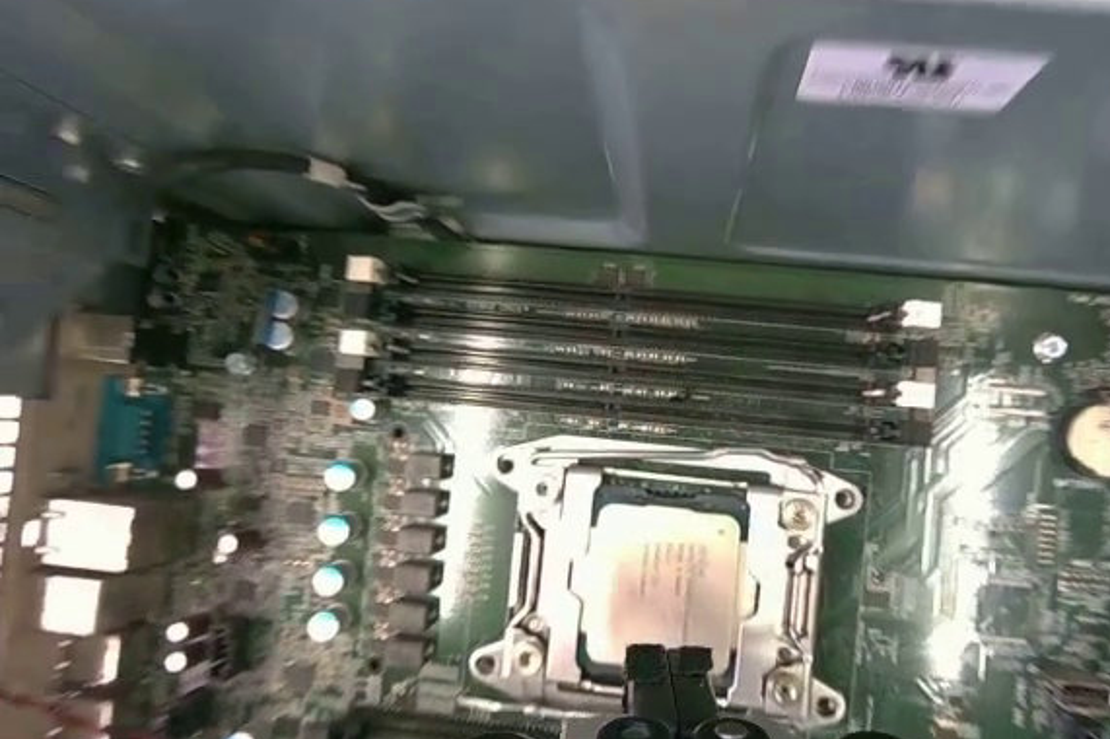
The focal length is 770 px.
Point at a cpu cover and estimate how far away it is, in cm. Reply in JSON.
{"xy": [547, 580], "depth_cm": 21.0}
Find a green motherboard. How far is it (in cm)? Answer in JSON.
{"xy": [992, 553], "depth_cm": 20.8}
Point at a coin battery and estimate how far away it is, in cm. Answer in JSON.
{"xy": [1107, 436], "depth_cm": 20.2}
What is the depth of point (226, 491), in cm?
22.4
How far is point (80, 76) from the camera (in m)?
0.136
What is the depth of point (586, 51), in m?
0.109
